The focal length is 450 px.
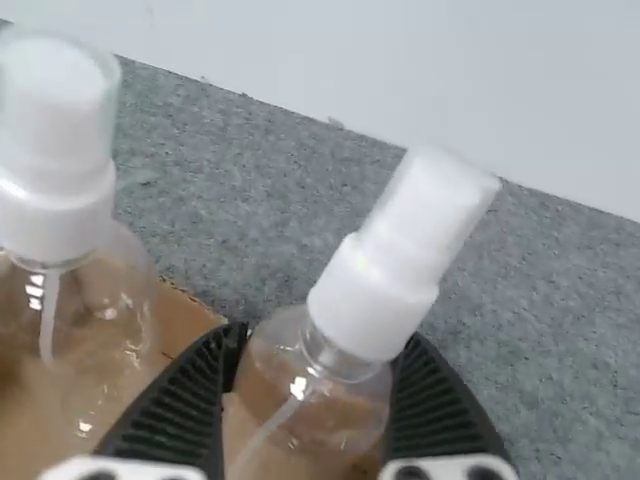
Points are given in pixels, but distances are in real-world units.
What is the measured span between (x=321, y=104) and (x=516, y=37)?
0.547ft

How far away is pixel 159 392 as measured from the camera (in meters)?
0.09

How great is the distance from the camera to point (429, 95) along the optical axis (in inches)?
15.11

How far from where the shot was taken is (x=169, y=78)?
0.39m

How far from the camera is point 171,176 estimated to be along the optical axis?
0.33 m

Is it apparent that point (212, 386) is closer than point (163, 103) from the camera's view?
Yes

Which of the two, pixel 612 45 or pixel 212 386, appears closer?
pixel 212 386

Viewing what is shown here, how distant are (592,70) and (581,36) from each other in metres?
0.03

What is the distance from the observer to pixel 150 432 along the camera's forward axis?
3.26 inches

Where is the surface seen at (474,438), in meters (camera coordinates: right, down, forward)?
(0.027, 0.036, 0.083)

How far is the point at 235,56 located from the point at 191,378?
1.168ft

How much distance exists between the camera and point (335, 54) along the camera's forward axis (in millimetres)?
376

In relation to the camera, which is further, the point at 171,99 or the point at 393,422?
the point at 171,99

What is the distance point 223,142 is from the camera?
366 millimetres

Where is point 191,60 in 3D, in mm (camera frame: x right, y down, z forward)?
(-122, -160, 402)

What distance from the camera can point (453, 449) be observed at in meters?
0.08

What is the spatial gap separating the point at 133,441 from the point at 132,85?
371 millimetres

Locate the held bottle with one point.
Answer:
(310,400)
